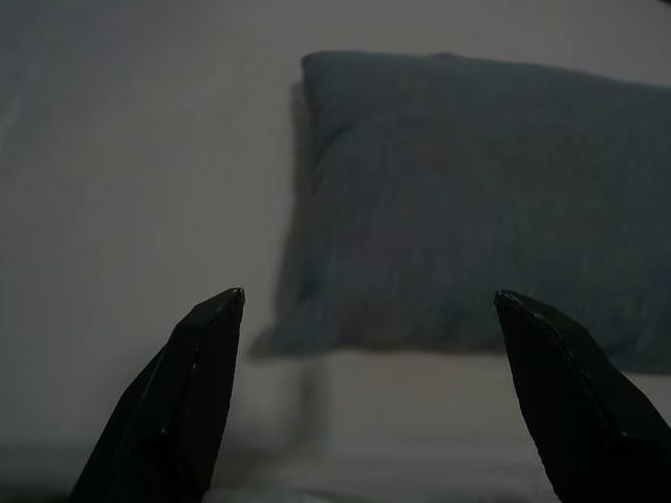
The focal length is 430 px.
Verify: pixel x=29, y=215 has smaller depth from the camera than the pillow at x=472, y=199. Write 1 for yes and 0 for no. 0
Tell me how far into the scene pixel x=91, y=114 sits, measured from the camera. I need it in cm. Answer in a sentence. Pixel x=91, y=114 is at a depth of 42.4 centimeters.
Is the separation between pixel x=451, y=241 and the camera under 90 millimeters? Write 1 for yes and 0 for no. 0
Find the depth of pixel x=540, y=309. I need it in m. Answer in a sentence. The camera is separated from pixel x=540, y=309 by 0.097 meters.
